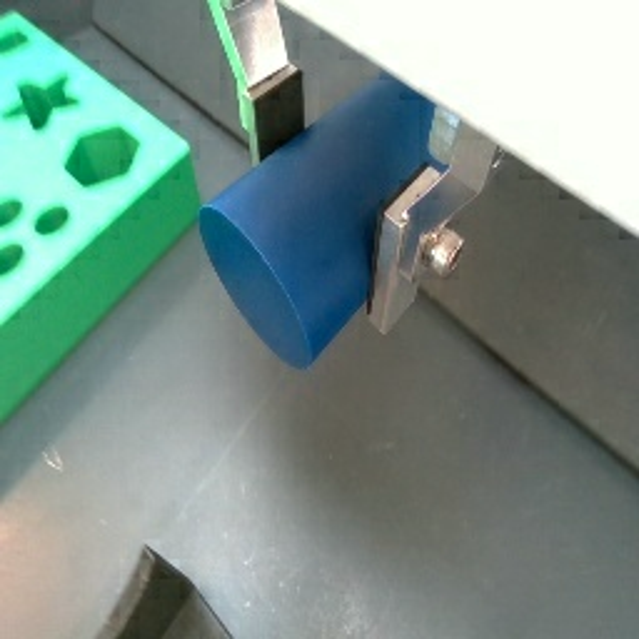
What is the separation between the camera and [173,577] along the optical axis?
0.563 ft

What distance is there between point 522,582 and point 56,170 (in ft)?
1.160

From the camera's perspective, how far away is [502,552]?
0.221m

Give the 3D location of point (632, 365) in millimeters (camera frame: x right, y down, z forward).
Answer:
(192, 21, 231)

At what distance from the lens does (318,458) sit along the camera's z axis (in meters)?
0.241

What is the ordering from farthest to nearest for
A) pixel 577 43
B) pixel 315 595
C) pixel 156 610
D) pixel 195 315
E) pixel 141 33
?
pixel 141 33, pixel 195 315, pixel 315 595, pixel 156 610, pixel 577 43

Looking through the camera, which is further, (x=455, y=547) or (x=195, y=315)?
(x=195, y=315)

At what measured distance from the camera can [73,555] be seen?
0.213m

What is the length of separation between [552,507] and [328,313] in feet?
0.668

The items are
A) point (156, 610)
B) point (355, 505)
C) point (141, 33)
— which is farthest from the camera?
point (141, 33)

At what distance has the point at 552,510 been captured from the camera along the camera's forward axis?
0.232 metres

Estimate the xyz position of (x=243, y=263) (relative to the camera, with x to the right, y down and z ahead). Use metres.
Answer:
(-0.020, -0.013, 0.116)

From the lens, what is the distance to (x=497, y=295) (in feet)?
0.865

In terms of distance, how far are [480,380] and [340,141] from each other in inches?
7.56

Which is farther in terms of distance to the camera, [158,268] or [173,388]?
[158,268]

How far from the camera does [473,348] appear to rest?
0.277 meters

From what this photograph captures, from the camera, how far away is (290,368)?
0.265 metres

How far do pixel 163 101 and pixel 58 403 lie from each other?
0.243 meters

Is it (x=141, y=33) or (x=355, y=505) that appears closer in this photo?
(x=355, y=505)

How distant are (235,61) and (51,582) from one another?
221mm

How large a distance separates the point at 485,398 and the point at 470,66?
0.232m

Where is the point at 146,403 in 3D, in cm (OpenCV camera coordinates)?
(-10.8, 4.1, 25.2)

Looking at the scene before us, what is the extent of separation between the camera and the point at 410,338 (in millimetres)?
278
